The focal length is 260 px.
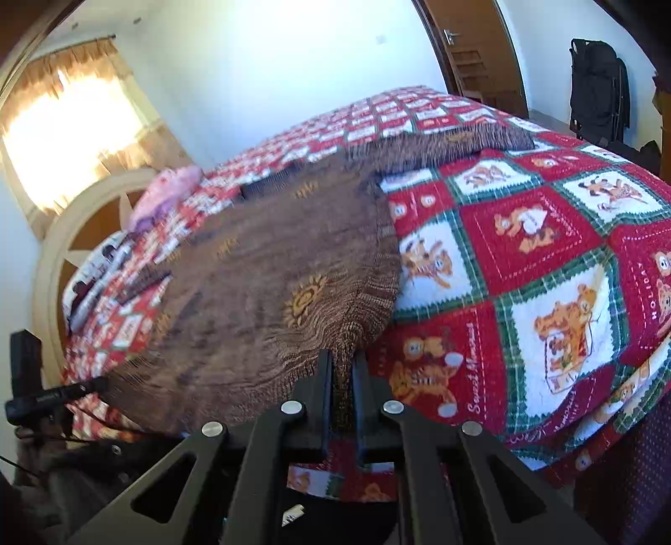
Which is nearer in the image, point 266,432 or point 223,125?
point 266,432

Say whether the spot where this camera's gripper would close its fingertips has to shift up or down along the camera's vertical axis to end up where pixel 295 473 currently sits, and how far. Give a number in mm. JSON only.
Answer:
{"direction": "down", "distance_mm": 121}

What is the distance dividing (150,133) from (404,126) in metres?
2.181

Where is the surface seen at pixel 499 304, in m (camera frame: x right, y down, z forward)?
(0.103, 0.010, 0.142)

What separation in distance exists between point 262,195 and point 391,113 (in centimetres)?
47.9

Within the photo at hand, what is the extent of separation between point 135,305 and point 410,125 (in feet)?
2.445

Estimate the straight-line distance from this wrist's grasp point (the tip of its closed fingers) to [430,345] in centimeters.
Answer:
5.9

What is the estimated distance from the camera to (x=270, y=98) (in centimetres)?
187.5

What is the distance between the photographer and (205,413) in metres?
0.184

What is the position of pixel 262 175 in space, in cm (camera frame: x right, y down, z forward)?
(-20.5, -30.6, 62.8)

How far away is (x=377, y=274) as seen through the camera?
0.679 feet

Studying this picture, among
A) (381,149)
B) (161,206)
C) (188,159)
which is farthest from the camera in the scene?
(188,159)

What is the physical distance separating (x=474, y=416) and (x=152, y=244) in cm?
111.9

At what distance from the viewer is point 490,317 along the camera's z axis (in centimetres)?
14.0

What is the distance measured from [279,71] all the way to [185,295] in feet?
7.934

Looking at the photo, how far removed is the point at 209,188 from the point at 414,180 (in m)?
1.018

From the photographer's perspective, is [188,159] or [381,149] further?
[188,159]

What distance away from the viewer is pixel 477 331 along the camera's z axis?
13.9 centimetres

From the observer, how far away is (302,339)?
7.79 inches

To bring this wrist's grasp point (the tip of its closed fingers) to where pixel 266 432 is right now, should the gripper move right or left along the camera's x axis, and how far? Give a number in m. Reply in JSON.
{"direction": "left", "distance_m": 0.022}

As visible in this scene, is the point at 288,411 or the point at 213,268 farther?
the point at 213,268

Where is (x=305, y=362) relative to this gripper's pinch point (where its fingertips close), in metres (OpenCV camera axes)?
(-0.023, 0.015, 0.044)

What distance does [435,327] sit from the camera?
15.6 cm

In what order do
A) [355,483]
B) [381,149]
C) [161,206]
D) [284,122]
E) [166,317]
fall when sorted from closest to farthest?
[355,483] → [166,317] → [381,149] → [161,206] → [284,122]

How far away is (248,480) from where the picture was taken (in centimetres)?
4.5

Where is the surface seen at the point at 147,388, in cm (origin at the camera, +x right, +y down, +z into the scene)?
(-24.7, 13.0, 24.7)

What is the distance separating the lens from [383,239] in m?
0.239
